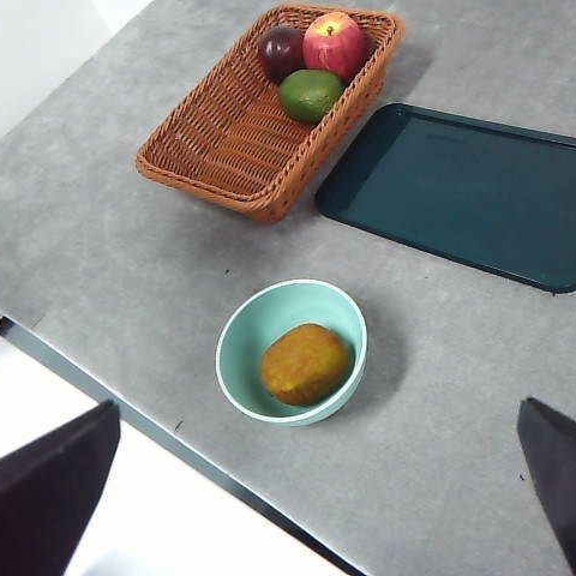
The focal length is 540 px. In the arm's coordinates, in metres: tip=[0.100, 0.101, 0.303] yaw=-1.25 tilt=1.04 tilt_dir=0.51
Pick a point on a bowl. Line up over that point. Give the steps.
Bowl: at (251, 337)
Where the gripper would land: below the picture
Offset right in the picture ≈ -0.135 m
Offset up in the picture ≈ 0.186 m
Picture right, in the arm's axes = (cos(yaw), sin(yaw)) = (cos(-1.25), sin(-1.25)) = (0.315, -0.949)
Picture up, in the arm's axes = (-sin(yaw), cos(yaw)) = (0.949, 0.315)
Move = offset right * picture right + offset up * picture up = -0.135 * (0.315, -0.949) + 0.186 * (0.949, 0.315) = (0.134, 0.187) m
New position = tip + move = (0.100, 0.101) + (0.134, 0.187) = (0.234, 0.288) m
Distance to move = sqrt(0.134^2 + 0.187^2) = 0.230 m
Lined up before moving (within 0.02 m)? 0.230 >= 0.02, so no
